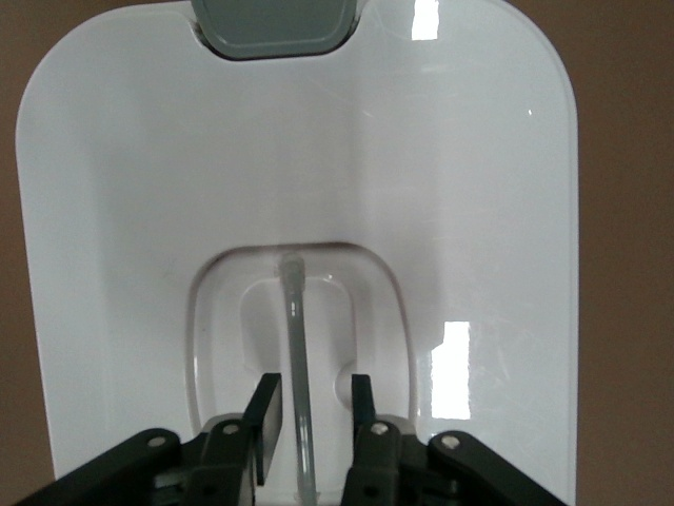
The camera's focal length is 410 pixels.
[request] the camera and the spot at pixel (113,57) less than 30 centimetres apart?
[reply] yes
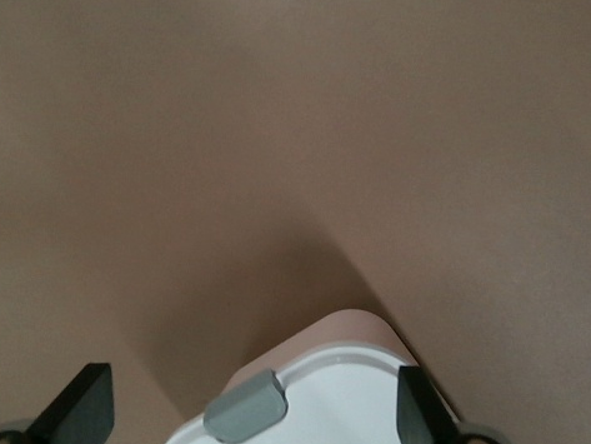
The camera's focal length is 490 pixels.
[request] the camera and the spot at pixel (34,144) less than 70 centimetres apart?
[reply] yes
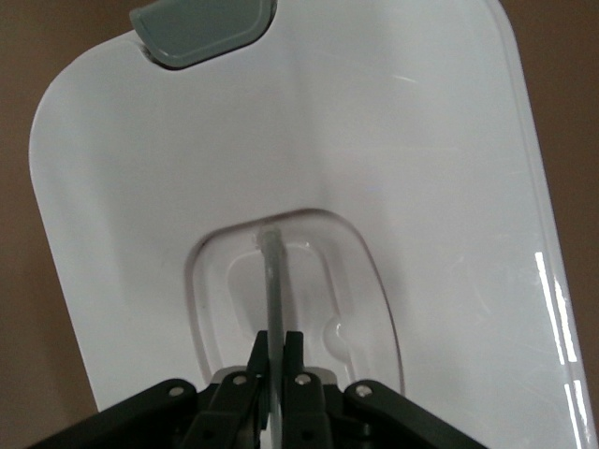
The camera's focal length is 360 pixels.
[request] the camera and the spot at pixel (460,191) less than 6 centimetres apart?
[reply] no
